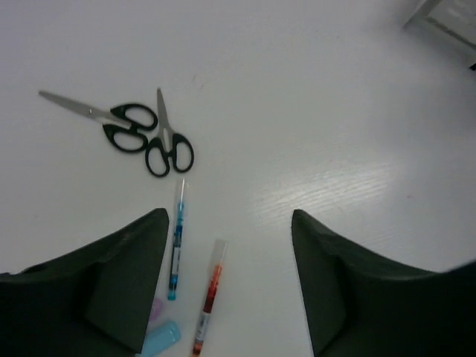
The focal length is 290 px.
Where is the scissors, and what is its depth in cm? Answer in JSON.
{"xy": [124, 126], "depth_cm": 36.0}
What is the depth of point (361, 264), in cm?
7.6
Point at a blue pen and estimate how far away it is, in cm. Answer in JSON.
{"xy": [182, 185], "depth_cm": 35.5}
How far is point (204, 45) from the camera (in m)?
0.387
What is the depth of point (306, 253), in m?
0.113
